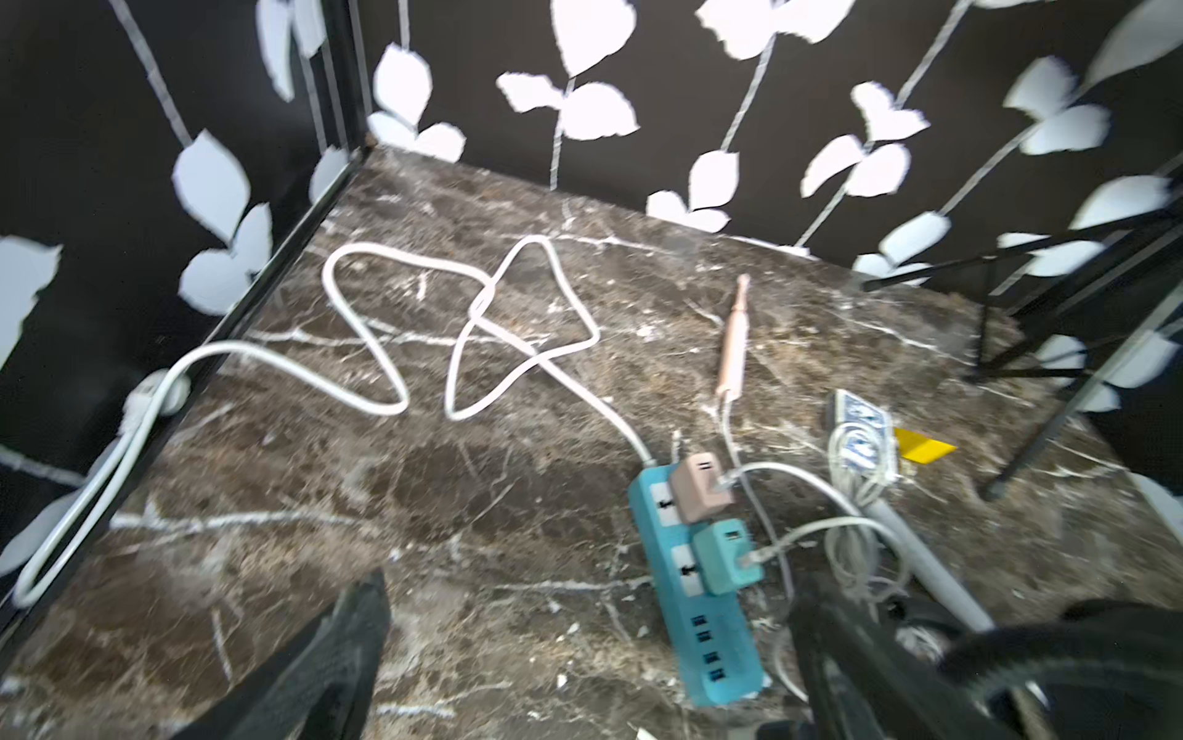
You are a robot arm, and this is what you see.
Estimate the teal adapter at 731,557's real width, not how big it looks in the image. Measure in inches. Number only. 1.6
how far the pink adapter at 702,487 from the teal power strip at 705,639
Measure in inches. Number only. 3.9
